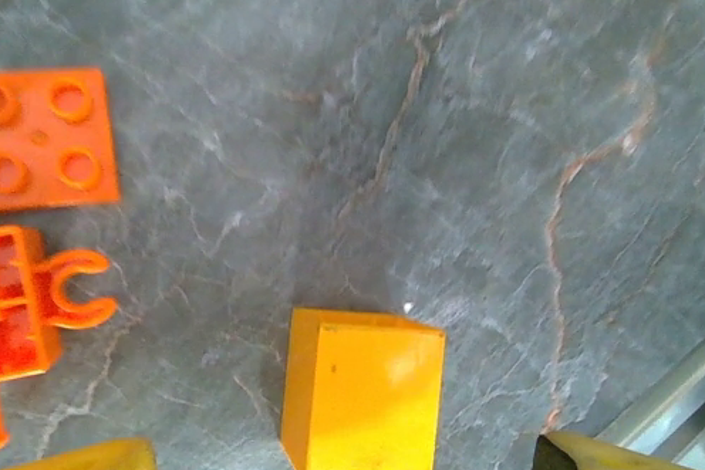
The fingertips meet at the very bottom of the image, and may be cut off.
Input: What's the left/right, up/down, in/out move that gets the jaws onto the orange block at (34, 127)?
Output: Left by 2.8 in, up by 1.7 in, forward by 2.3 in.
Input: What advance is still needed to bring the fingertips level with the yellow lego at (363, 372)?
Output: 1.4 in.
Input: how much to nudge the hand left or right for the yellow lego at (363, 372)
Output: Right by 0.2 in.
